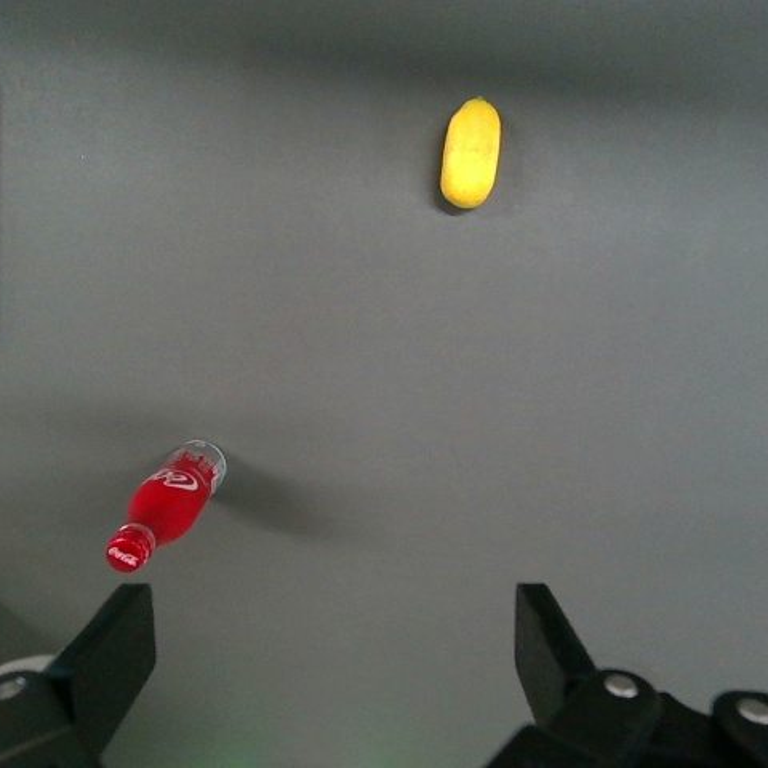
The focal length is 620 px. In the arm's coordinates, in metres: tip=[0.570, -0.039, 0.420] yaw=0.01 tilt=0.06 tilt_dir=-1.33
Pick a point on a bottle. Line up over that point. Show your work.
Bottle: at (168, 503)
Spot straight below the gripper: (351, 357)
Gap right in the picture ≈ -0.142 m
Gap up in the picture ≈ -0.094 m
Picture right, in the arm's axes = (cos(yaw), sin(yaw)) = (cos(0.01), sin(0.01)) = (1.000, 0.010)
Picture up, in the arm's axes = (-sin(yaw), cos(yaw)) = (-0.010, 1.000)
Move = gap right · picture right + gap up · picture up = -0.142 · (1.000, 0.010) + (-0.094) · (-0.010, 1.000) = (-0.141, -0.095) m
New position = tip + move = (0.570, -0.039) + (-0.141, -0.095) = (0.429, -0.134) m
Length of the move = √((-0.141)² + (-0.095)²) = 0.170 m
Lined up before moving (within 0.02 m)? 0.170 ≥ 0.02, so no
